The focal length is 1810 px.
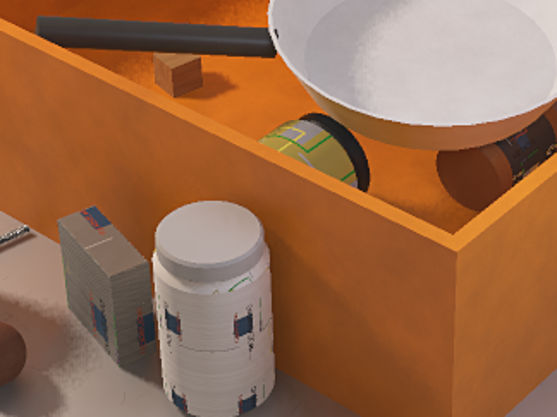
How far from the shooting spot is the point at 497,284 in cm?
108.2

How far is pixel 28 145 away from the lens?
1282 mm

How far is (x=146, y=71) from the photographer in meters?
1.497

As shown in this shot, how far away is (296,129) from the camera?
4.198 ft

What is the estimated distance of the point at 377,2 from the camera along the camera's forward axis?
1.384 m
